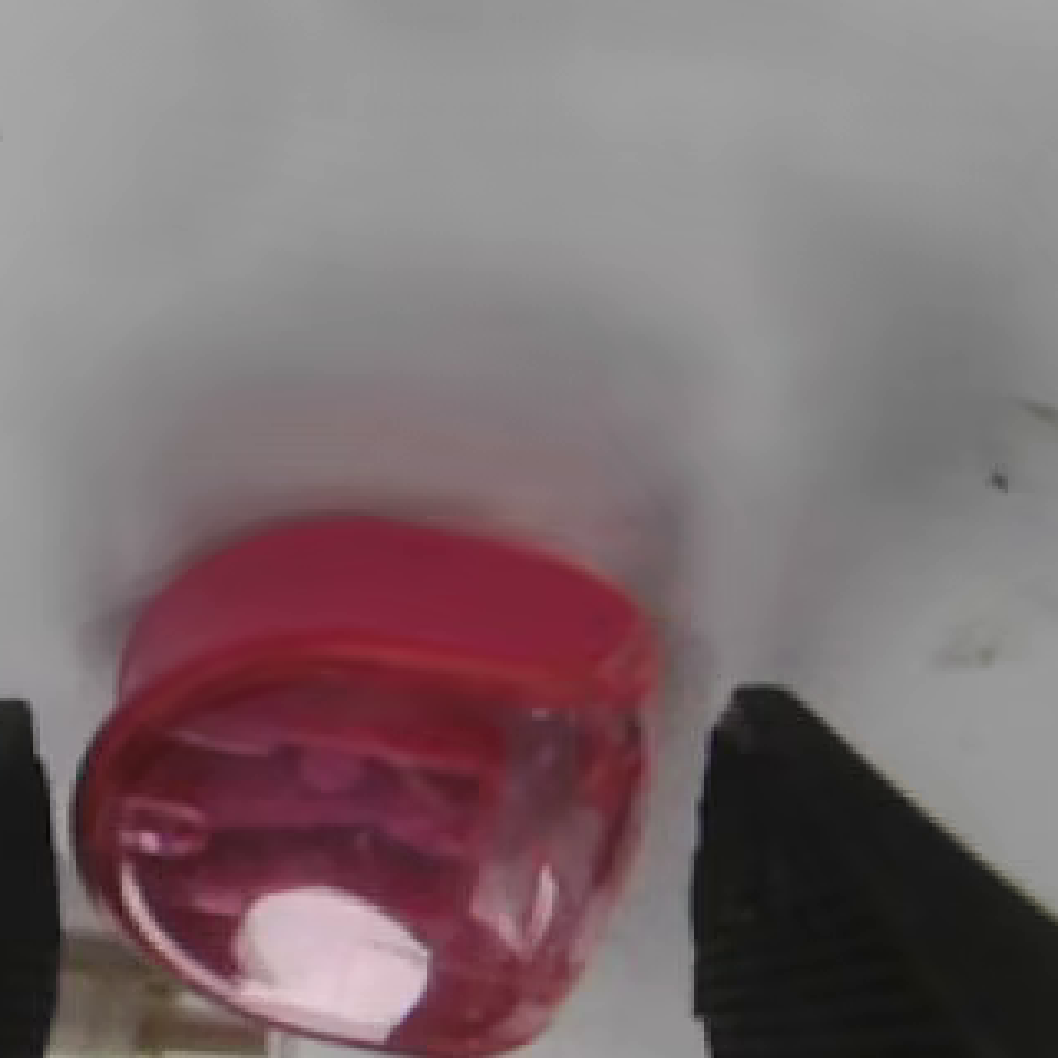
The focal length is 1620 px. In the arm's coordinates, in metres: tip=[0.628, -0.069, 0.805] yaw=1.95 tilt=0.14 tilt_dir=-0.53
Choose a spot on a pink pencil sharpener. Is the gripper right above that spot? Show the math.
Pink pencil sharpener: at (368, 791)
Spot straight below the gripper: (365, 740)
Gap right in the image: about 0.001 m
Gap up in the image: about 0.001 m
Image right, in the arm's axes = (cos(yaw), sin(yaw)) = (cos(1.95), sin(1.95)) = (-0.370, 0.929)
Image up, in the arm's axes = (-sin(yaw), cos(yaw)) = (-0.929, -0.370)
Move = gap right * image right + gap up * image up = 0.001 * (-0.370, 0.929) + 0.001 * (-0.929, -0.370) = (-0.001, 0.001) m
Goal = tip + move = (0.628, -0.069) + (-0.001, 0.001) = (0.627, -0.068) m
Distance to move = sqrt((-0.001)^2 + 0.001^2) = 0.001 m
Lined up (within 0.02 m)? 0.001 < 0.02, so yes
